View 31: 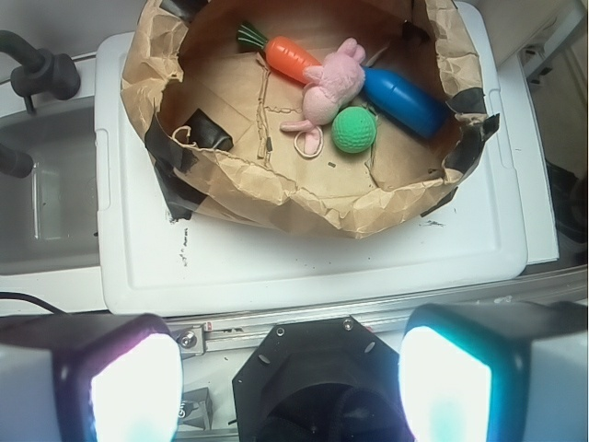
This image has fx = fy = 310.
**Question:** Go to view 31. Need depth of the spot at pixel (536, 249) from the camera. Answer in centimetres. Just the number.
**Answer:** 29.1

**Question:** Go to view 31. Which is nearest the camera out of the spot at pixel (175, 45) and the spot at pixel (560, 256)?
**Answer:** spot at pixel (175, 45)

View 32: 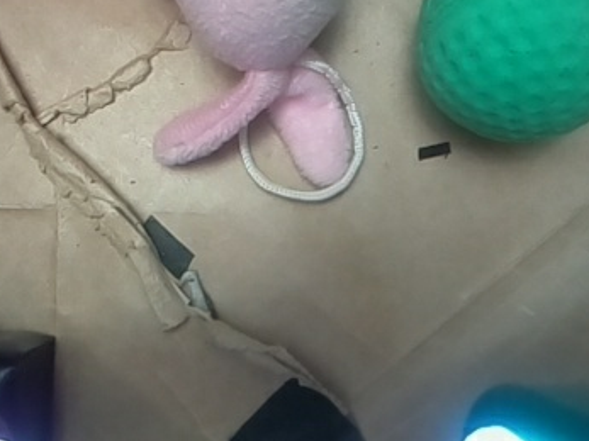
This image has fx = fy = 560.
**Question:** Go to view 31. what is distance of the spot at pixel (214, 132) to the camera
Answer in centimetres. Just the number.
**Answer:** 28.0

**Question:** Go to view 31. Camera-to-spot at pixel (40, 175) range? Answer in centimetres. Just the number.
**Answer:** 31.4

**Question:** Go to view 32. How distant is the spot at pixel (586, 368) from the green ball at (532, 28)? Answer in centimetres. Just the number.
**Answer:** 8.5

